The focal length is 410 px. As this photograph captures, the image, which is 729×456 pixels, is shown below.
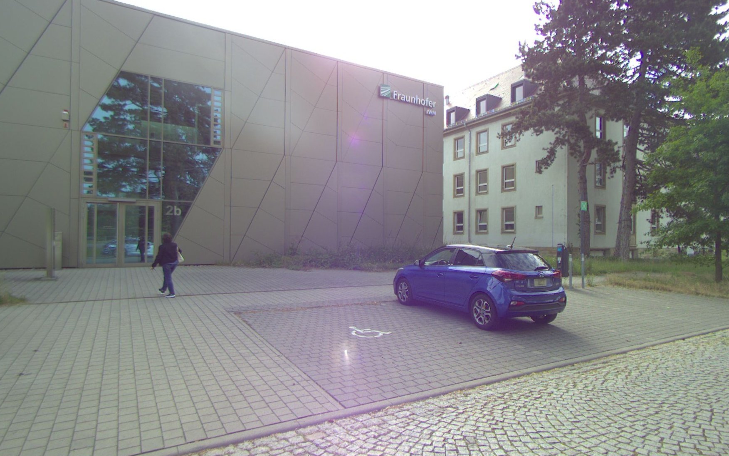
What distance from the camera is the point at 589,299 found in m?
10.6

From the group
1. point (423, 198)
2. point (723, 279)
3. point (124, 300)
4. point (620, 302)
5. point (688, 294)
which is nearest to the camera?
point (124, 300)

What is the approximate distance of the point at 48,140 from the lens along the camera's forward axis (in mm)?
14622

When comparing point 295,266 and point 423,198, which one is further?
point 423,198

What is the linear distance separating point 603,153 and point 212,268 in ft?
64.7

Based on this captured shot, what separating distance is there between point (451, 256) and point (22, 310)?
26.7 ft

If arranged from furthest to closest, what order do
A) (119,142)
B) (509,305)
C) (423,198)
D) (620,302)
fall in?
(119,142)
(423,198)
(620,302)
(509,305)

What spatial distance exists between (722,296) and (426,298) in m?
9.39

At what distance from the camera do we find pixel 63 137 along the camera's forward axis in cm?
1483

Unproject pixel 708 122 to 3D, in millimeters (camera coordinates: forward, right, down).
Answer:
(14184, 11761, -3452)

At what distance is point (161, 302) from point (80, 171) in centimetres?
973

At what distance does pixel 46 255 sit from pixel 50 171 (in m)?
4.43

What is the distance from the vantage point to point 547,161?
1167 inches

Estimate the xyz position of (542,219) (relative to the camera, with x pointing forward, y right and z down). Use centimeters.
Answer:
(3171, 1368, -59)

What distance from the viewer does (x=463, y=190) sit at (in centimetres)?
3898

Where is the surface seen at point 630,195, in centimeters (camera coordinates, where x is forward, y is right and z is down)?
(2974, 1916, -226)

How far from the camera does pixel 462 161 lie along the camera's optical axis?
39.2 m

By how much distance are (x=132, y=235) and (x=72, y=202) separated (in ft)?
7.38

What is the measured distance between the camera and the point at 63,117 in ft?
48.7

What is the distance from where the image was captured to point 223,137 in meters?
17.7

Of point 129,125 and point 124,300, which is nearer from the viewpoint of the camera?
point 124,300

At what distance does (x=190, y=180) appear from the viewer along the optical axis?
45.1 m

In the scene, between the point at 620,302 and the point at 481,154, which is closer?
the point at 620,302
